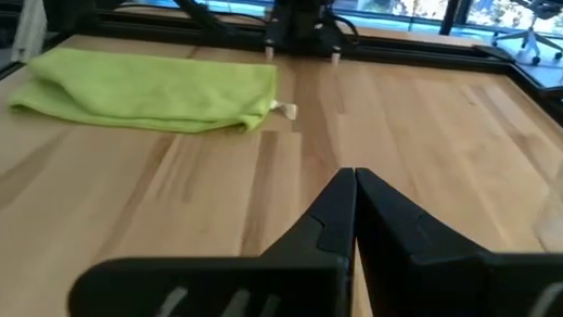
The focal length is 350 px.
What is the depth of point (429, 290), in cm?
5.1
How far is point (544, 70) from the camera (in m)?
3.191
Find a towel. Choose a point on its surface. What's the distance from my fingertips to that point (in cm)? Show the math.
Where the fingertips would meet: at (355, 183), depth ≈ 10.9 cm
Towel: at (94, 88), depth ≈ 40.2 cm
Ahead = object depth - fingertip depth = 40.2 - 10.9 = 29.3 cm
Right of the fingertips ≈ -27.1 cm
Down from the fingertips ≈ -5.8 cm
Straight-line distance = sqrt(ahead^2 + right^2 + down^2) = sqrt(29.3^2 + (-27.1)^2 + (-5.8)^2) = 40.3 cm
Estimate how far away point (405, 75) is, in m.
0.569
